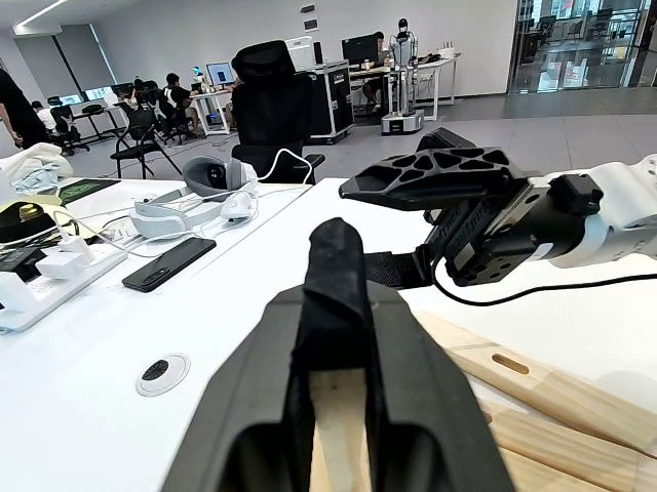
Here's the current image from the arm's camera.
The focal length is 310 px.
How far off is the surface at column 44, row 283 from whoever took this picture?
21 inches
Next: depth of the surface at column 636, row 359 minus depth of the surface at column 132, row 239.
-16 inches
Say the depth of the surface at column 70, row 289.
21 inches
